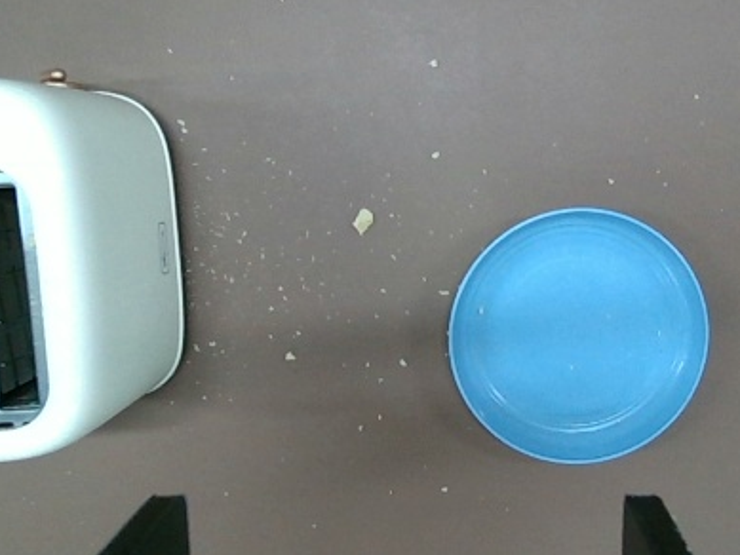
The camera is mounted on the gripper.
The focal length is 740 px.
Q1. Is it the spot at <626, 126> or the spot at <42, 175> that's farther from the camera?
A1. The spot at <626, 126>

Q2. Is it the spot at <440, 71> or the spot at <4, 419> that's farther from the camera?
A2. The spot at <440, 71>

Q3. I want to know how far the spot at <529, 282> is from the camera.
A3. Roughly 22.2 inches

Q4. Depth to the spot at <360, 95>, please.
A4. Roughly 22.0 inches

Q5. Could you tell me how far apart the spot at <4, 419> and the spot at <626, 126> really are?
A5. Roughly 18.1 inches

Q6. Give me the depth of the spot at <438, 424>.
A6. Roughly 23.4 inches

